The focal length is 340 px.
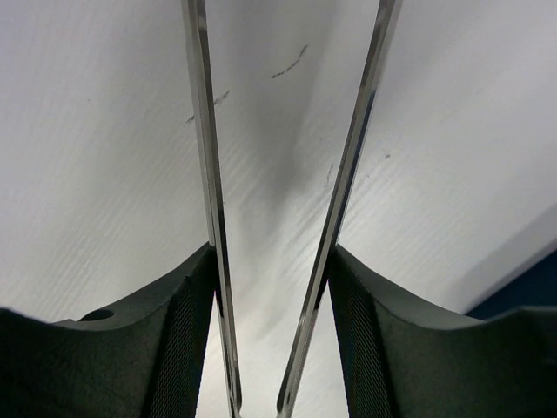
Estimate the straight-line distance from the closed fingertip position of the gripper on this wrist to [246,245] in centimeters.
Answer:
3.9

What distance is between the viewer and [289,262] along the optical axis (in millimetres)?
192

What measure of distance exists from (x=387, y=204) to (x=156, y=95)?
12.3 cm

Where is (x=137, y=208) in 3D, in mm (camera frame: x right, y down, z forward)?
(-72, -1, 173)

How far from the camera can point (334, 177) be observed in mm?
170

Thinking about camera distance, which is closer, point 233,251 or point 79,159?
point 79,159

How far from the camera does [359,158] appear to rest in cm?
16.6

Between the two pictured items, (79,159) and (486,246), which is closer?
(79,159)

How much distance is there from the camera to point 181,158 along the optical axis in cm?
16.2

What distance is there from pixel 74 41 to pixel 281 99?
0.09 metres

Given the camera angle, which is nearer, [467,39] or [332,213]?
[467,39]

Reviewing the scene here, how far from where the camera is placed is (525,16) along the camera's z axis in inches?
5.56

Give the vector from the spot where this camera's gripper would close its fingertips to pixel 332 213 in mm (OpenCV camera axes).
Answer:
(31, -17, 30)

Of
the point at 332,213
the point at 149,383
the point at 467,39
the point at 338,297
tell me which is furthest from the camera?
the point at 332,213

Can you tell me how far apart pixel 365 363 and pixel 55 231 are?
16.8 centimetres

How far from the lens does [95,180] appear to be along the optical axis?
16.5 cm

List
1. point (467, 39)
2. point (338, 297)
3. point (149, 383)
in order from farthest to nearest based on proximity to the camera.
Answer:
point (467, 39), point (338, 297), point (149, 383)

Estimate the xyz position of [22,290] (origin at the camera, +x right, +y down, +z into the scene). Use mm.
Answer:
(-147, 45, 193)

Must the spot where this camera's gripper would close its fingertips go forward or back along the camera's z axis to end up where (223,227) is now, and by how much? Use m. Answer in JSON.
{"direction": "forward", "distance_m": 0.030}

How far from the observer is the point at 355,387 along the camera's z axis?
9.4 cm

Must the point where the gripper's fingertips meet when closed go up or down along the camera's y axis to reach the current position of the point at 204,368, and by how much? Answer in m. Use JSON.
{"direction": "down", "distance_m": 0.088}

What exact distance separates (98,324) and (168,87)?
11.2 cm

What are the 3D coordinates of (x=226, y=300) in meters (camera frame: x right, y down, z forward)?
(-0.031, 0.053, 0.202)

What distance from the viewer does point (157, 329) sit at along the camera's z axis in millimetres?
71

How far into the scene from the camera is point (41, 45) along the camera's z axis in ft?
0.45

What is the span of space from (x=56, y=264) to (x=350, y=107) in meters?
0.17

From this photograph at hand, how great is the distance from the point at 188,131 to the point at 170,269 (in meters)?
0.08
